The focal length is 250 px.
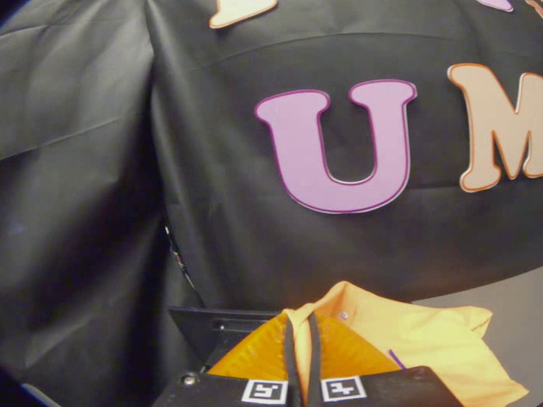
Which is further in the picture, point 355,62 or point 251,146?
point 251,146

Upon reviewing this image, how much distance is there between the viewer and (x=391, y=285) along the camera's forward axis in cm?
51.6

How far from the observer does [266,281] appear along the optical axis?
59.8 centimetres

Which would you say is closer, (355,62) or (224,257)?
(355,62)

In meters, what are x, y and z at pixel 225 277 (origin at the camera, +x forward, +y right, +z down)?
(0.598, -0.118, 0.210)

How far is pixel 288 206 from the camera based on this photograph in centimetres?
53.2

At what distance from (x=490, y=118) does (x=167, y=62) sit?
0.695 metres

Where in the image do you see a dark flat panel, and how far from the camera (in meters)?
(207, 333), 0.373 meters

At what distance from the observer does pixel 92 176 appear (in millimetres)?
385

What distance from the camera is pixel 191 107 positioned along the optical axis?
19.38 inches

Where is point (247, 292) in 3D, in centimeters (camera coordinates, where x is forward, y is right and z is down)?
(61.7, -6.6, 26.3)

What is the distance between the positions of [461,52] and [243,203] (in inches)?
23.93

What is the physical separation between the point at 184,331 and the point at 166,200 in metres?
0.317

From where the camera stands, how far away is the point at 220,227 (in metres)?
0.572

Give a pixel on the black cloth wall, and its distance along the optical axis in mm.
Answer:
[114, 190], 425 mm

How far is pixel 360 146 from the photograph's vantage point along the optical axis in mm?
449

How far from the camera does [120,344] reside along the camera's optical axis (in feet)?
1.229

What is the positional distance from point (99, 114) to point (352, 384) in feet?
1.855
